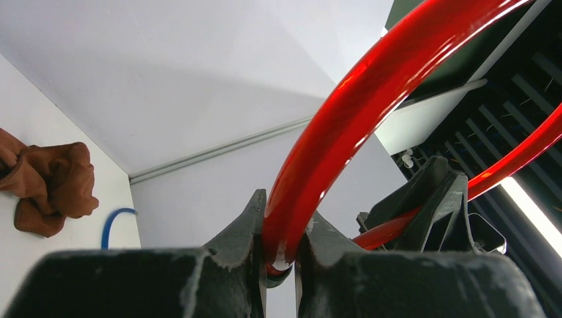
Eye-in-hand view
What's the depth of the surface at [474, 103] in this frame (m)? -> 2.01 m
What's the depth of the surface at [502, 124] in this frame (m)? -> 1.89 m
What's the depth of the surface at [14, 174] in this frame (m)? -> 0.39 m
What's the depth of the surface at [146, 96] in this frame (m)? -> 0.76 m
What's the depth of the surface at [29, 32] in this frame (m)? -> 0.53 m
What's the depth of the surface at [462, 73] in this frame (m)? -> 1.67 m
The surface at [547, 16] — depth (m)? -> 1.49 m
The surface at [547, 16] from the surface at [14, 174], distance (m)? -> 2.20 m
